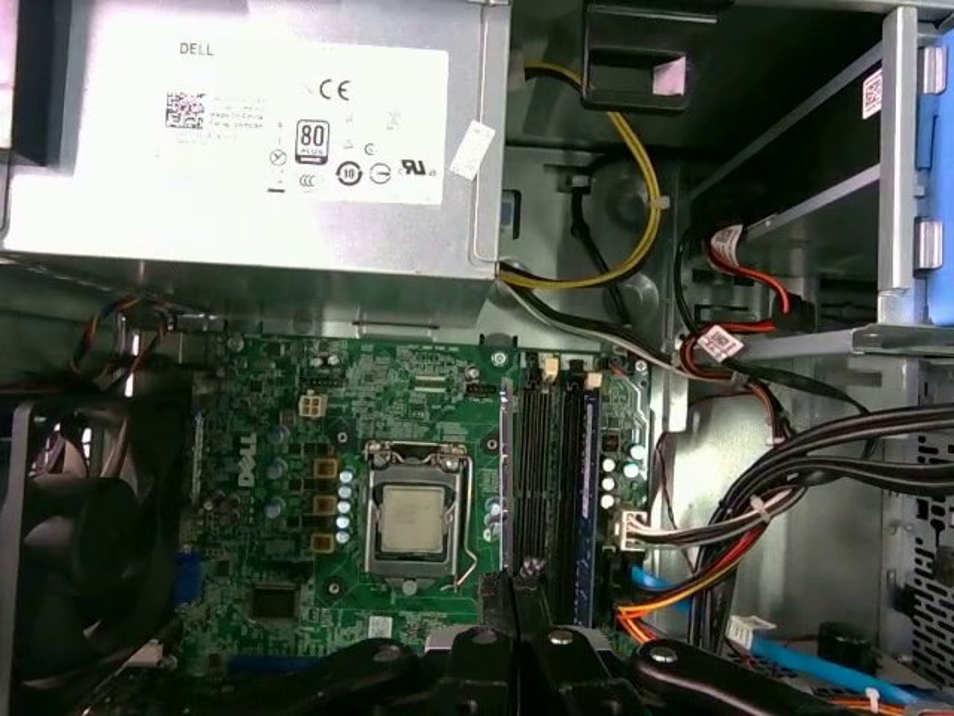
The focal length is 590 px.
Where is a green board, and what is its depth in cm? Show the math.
Location: (283, 589)
Opposite edges: (193, 502), (494, 519)
Size in the image = √((494 − 193)² + (519 − 502)²) = 301 px
Actual size ≈ 15.0 cm
Depth = focal length × actual size ÷ size in the image = 590 × 15.0 ÷ 301 = 29.4 cm
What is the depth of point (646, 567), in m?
0.31
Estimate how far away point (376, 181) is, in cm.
15.8
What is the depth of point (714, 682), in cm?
10.0
